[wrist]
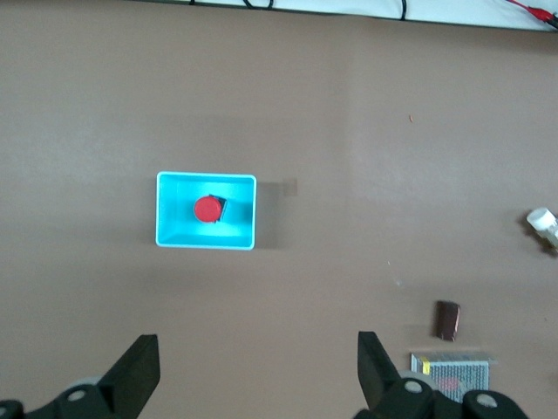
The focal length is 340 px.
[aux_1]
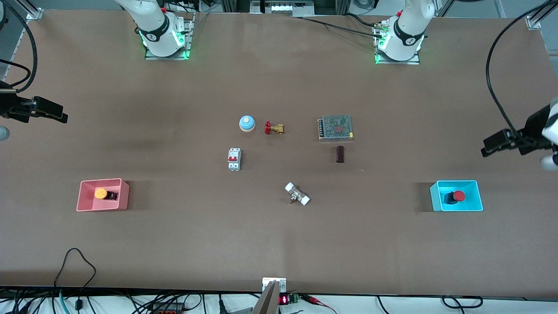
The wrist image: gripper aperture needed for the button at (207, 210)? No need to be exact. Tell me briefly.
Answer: The button at (207, 210): about 4 centimetres.
